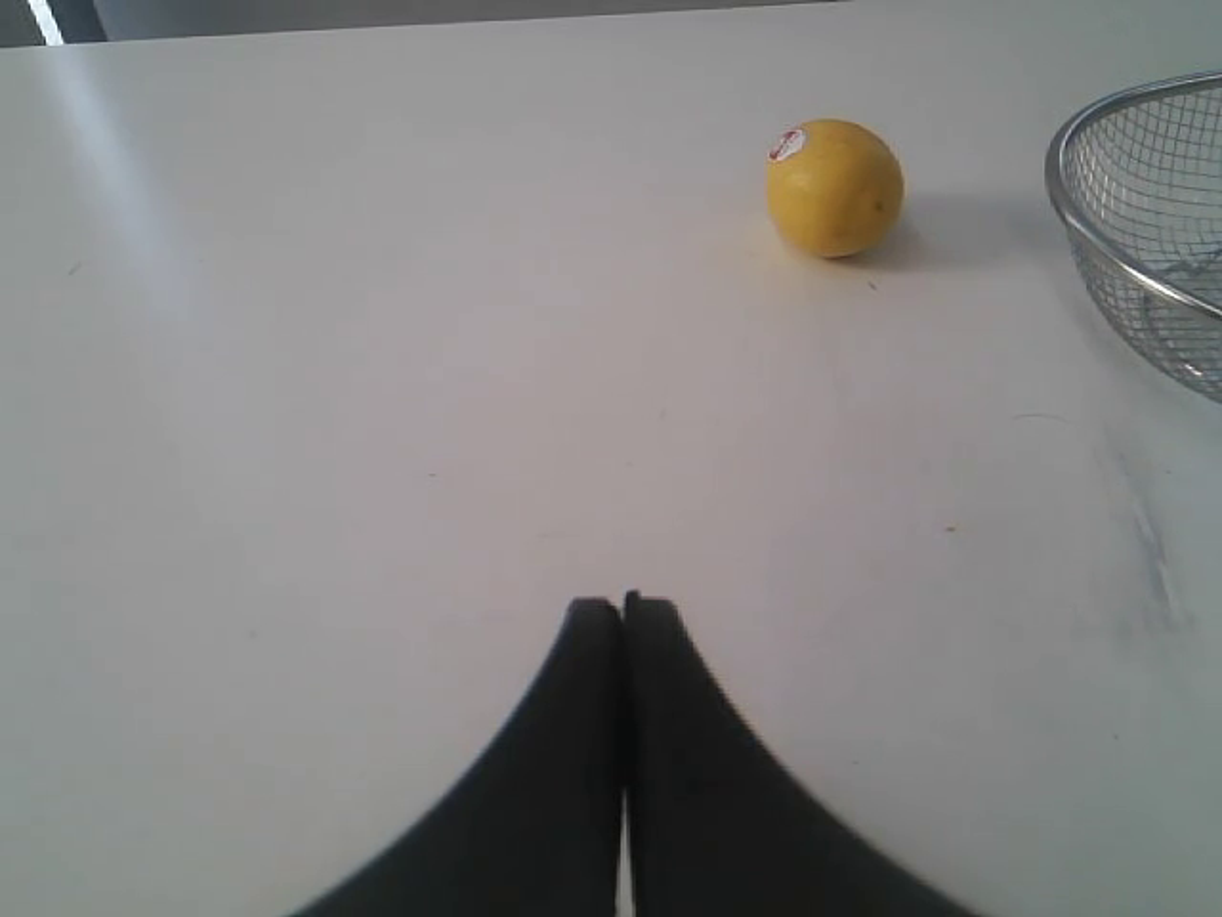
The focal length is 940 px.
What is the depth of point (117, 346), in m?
0.378
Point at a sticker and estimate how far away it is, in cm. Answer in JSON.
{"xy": [787, 144], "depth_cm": 39.9}
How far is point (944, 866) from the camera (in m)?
0.217
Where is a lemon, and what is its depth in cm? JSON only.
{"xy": [841, 191], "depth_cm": 38.2}
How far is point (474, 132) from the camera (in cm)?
52.0
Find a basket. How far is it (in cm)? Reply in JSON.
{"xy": [1146, 191], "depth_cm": 40.0}
